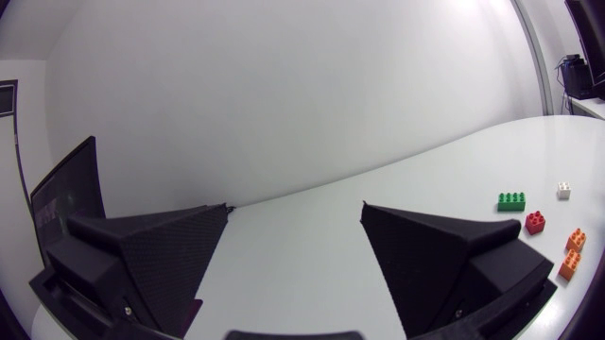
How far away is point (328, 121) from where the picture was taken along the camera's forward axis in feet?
2.476

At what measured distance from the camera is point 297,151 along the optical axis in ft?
2.577

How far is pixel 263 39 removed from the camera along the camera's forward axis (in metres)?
0.715

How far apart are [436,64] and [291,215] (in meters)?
0.792

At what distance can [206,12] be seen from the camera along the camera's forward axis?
703mm

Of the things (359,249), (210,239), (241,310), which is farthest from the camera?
(359,249)

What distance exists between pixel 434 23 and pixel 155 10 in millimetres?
1267

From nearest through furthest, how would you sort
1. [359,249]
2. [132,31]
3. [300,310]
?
[300,310], [359,249], [132,31]

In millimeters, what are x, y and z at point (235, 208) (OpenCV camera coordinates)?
(-235, 227, 852)

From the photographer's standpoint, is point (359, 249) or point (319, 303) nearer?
point (319, 303)

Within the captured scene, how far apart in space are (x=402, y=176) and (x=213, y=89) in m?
0.739

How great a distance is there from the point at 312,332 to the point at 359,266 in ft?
0.466

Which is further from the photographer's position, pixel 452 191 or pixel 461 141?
pixel 461 141

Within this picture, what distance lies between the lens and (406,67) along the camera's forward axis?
2.247 feet

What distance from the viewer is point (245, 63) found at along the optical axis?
2.423ft

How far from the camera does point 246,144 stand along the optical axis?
798 millimetres

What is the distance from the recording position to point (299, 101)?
750 mm

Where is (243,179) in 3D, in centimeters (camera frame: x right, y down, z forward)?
(-19.3, 10.4, 82.7)

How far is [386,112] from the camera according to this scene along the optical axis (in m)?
0.727

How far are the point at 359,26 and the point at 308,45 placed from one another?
0.212 m

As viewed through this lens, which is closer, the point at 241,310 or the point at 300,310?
the point at 300,310

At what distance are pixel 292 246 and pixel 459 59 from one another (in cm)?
96.0

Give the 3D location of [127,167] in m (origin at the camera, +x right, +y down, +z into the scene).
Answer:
(-0.869, 0.074, 0.883)
